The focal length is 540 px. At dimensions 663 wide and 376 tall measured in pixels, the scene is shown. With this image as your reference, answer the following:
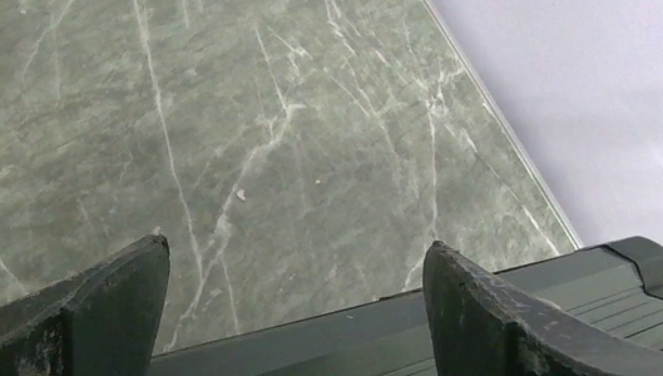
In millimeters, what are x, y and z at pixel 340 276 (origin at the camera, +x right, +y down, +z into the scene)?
(7, 77, 475)

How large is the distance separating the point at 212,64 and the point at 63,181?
17.2 cm

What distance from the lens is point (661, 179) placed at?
0.59 metres

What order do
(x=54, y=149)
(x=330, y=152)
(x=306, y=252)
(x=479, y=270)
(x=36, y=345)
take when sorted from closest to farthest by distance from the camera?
(x=36, y=345)
(x=479, y=270)
(x=54, y=149)
(x=306, y=252)
(x=330, y=152)

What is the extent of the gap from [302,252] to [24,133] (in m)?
0.24

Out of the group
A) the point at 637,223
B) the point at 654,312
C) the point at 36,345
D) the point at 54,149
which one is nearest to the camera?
the point at 36,345

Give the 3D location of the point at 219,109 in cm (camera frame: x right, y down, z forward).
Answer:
(-10.0, -7.0, 48.0)

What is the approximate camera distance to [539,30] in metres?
0.63

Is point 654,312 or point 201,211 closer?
point 654,312

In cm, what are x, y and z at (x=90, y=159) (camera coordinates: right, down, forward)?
(-18.6, -2.2, 41.0)

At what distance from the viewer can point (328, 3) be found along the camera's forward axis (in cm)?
59.2

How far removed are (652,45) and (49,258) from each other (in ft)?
1.91

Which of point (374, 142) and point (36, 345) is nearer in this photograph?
point (36, 345)

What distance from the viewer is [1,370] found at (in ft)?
0.23

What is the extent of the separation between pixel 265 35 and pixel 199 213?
202mm

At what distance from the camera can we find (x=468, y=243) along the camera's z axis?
55.8cm

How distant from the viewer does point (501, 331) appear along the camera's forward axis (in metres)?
0.09

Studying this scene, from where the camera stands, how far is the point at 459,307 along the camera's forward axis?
0.11 metres

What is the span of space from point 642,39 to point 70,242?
0.56 meters

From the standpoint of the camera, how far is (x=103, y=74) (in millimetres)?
440

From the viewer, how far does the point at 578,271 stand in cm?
23.6

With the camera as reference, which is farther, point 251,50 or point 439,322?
point 251,50

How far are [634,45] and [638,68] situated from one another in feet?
0.08
